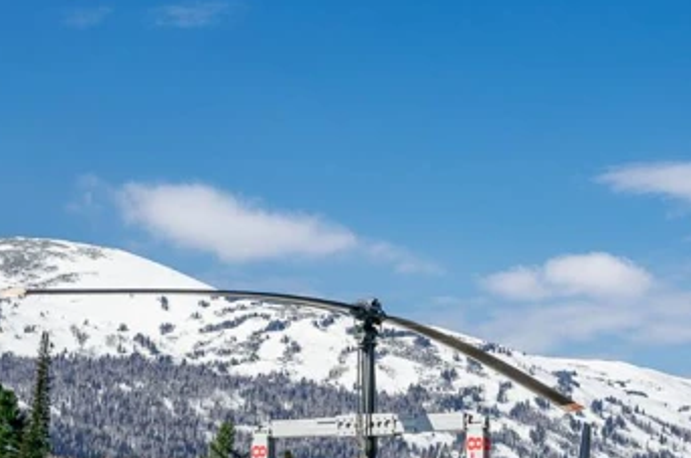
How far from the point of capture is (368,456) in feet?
66.6

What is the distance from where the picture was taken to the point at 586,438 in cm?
2966

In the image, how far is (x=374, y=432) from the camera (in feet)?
65.3

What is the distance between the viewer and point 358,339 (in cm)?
1892

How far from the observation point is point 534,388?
19.4 m

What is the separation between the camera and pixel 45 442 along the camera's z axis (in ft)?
247

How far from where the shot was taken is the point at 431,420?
1949 cm

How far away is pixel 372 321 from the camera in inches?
740

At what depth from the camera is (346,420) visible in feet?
67.6
